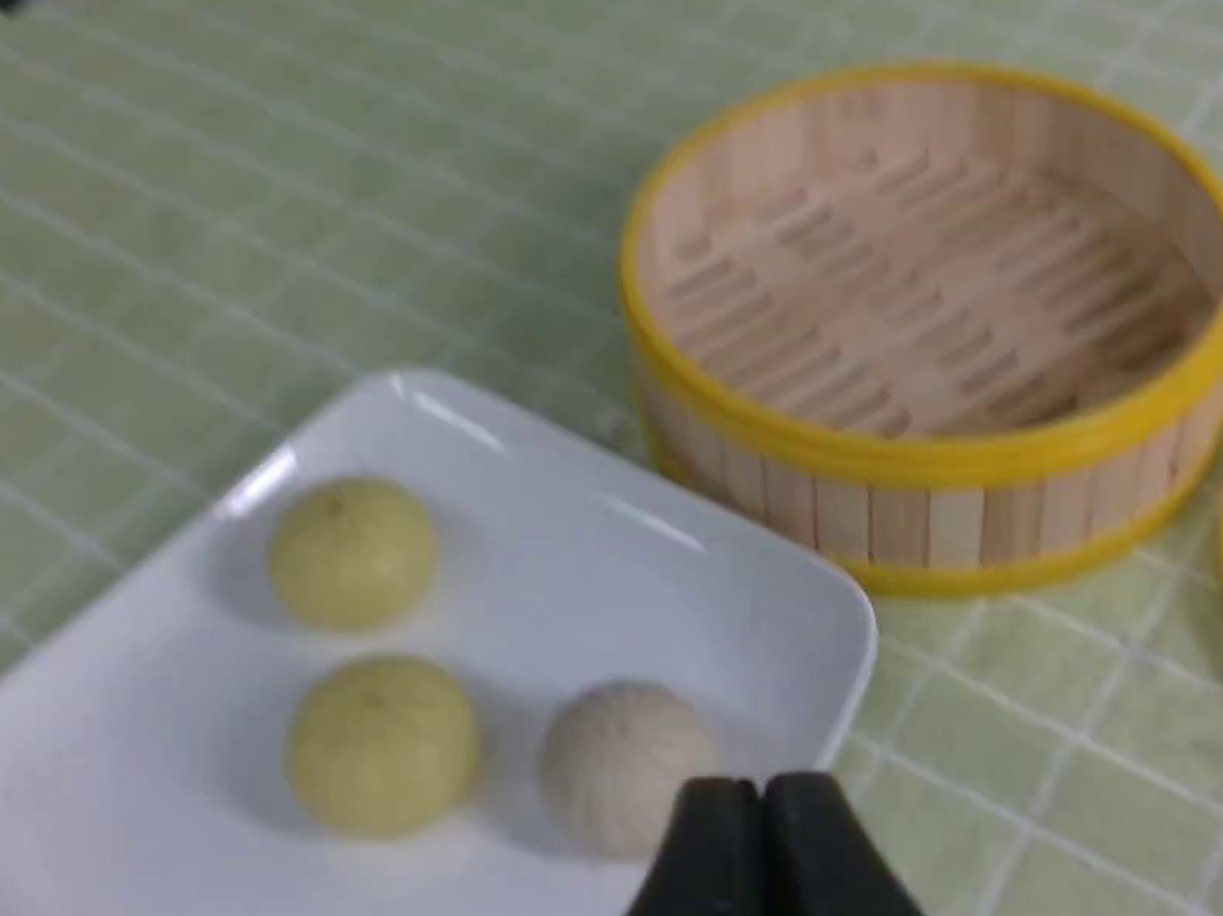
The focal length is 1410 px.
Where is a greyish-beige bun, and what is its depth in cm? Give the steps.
Pixel: (624, 762)
Endpoints: (565, 829), (683, 699)
Span in the image = √((683 − 565)² + (829 − 699)²) = 176 px
True span ≈ 5.1 cm
Distance from the camera = focal length × true span / span in the image = 1410 × 5.1 / 176 = 40.9 cm
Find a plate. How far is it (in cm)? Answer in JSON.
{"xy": [140, 893], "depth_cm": 42.5}
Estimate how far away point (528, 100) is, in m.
0.711
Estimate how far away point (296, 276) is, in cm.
62.9
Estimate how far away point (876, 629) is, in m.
0.474
